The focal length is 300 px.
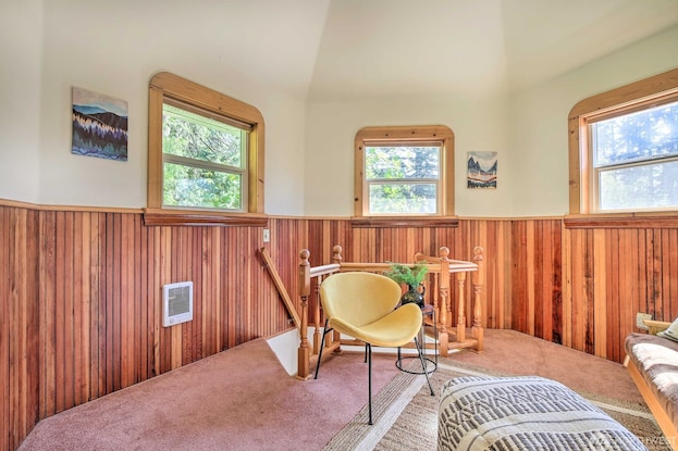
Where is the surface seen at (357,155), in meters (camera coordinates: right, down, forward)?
(0.21, -0.79, 3.39)

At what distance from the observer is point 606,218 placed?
2499 mm

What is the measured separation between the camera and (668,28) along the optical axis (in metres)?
2.20

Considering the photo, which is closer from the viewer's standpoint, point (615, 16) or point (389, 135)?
point (615, 16)

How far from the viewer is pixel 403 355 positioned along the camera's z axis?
2516 mm

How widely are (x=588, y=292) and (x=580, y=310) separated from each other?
0.17 metres

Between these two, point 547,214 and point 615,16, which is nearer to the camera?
point 615,16

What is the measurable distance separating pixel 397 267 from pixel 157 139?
2.05 metres

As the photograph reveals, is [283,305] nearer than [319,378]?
No

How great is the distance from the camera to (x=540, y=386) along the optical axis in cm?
126

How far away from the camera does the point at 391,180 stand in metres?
3.41

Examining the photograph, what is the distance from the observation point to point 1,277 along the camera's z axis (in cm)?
134

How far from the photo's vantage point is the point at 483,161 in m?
3.26

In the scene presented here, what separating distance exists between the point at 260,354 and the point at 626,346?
8.52 feet

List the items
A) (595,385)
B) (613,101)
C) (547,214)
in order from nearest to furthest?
(595,385)
(613,101)
(547,214)

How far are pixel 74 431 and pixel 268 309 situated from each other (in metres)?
1.63

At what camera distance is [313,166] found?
3.48 metres

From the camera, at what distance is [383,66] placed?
3027 mm

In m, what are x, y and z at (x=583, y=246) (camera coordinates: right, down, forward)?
(2.20, 0.19, 2.67)

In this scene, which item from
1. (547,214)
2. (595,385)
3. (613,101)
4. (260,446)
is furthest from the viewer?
(547,214)

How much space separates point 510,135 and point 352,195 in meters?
1.83

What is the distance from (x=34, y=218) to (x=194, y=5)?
5.72ft

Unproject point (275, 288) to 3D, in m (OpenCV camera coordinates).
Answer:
(-0.66, 0.66, 3.12)
